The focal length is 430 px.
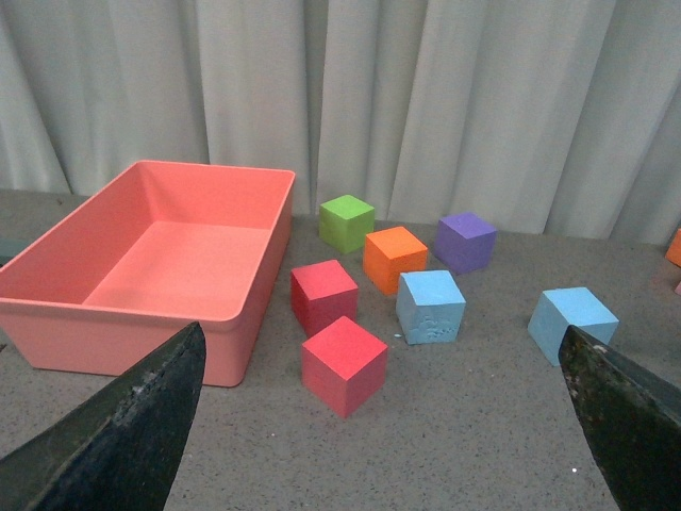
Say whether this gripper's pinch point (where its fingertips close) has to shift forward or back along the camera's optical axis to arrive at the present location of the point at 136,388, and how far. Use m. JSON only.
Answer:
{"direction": "back", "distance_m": 0.027}

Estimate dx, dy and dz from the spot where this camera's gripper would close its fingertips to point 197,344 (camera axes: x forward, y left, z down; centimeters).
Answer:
(-0.7, 4.1, -0.3)

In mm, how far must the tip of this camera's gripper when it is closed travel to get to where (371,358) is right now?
297

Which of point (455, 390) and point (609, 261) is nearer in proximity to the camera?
point (455, 390)

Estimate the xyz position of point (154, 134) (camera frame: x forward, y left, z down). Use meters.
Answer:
(0.666, 0.292, -0.200)

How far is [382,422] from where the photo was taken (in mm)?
401

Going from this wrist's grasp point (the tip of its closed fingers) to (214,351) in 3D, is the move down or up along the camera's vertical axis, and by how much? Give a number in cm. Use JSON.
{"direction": "down", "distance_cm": 6.0}

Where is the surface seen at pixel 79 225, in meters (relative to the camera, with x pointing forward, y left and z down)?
(0.496, 0.307, -0.043)

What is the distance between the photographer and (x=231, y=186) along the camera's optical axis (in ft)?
2.104

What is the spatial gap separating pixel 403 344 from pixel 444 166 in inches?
11.96

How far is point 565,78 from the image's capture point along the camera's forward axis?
0.567 metres

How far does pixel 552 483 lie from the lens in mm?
359

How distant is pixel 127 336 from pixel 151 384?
34.3cm

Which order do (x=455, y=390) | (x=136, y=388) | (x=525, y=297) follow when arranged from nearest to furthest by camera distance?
(x=136, y=388) < (x=455, y=390) < (x=525, y=297)

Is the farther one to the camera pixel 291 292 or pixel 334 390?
pixel 291 292

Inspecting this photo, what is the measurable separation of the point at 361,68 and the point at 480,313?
1.206ft

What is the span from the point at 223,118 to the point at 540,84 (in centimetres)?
46.1

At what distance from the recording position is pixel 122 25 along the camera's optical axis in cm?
57.5

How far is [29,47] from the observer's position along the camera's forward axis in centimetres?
64.0

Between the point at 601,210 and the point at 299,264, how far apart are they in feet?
1.618

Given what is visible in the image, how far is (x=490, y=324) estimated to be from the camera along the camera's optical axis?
1.731 feet

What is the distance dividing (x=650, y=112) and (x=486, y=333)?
404 mm

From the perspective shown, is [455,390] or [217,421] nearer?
[217,421]

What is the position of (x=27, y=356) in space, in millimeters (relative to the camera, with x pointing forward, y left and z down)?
(412, 306, 92)

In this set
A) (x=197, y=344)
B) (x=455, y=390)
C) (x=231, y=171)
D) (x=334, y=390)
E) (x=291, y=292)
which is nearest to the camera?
(x=197, y=344)

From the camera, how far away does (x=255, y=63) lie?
0.601m

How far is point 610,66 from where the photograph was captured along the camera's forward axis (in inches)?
23.11
